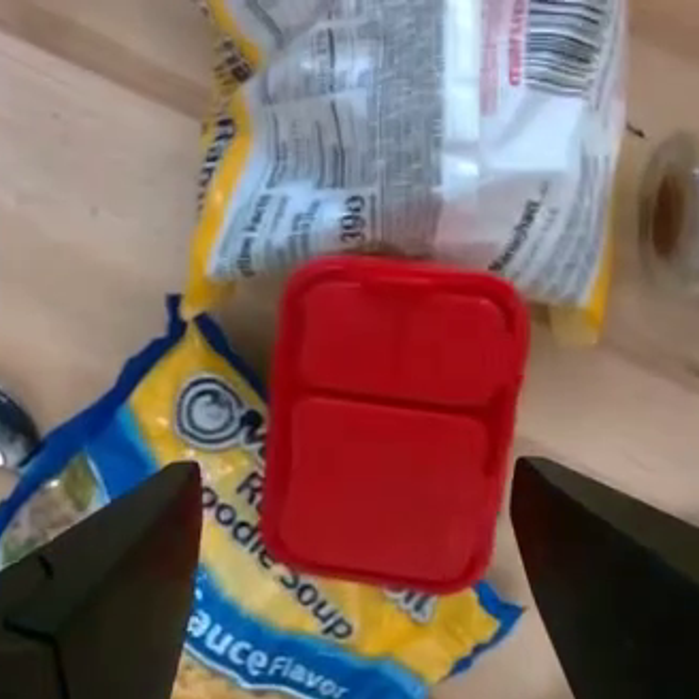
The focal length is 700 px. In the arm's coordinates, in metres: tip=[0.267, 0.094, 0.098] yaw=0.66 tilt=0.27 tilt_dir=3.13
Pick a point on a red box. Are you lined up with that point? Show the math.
Red box: at (397, 418)
Spot straight below the gripper: (389, 450)
Offset right in the picture ~ 0.001 m
Offset up in the picture ~ 0.007 m
Picture right, in the arm's axes = (cos(yaw), sin(yaw)) = (cos(0.66), sin(0.66)) = (0.790, 0.613)
Picture up, in the arm's axes = (-sin(yaw), cos(yaw)) = (-0.613, 0.790)
Move = offset right * picture right + offset up * picture up = 0.001 * (0.790, 0.613) + 0.007 * (-0.613, 0.790) = (-0.004, 0.006) m
Target = tip + move = (0.267, 0.094) + (-0.004, 0.006) = (0.263, 0.100) m
Length of the move = sqrt((-0.004)**2 + 0.006**2) = 0.007 m
Lined up (within 0.02 m)? 0.007 < 0.02, so yes
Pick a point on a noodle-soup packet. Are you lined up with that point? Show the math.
Noodle-soup packet: at (246, 587)
Spot straight below the gripper: (389, 450)
Offset right in the picture ~ -0.042 m
Offset up in the picture ~ -0.054 m
Picture right, in the arm's axes = (cos(yaw), sin(yaw)) = (cos(0.66), sin(0.66)) = (0.790, 0.613)
Picture up, in the arm's axes = (-sin(yaw), cos(yaw)) = (-0.613, 0.790)
Move = offset right * picture right + offset up * picture up = -0.042 * (0.790, 0.613) + (-0.054) * (-0.613, 0.790) = (0.000, -0.068) m
Target = tip + move = (0.267, 0.094) + (0.000, -0.068) = (0.267, 0.026) m
Length of the move = sqrt(0.000**2 + (-0.068)**2) = 0.068 m
Lined up (within 0.02 m)? 0.068 >= 0.02, so no
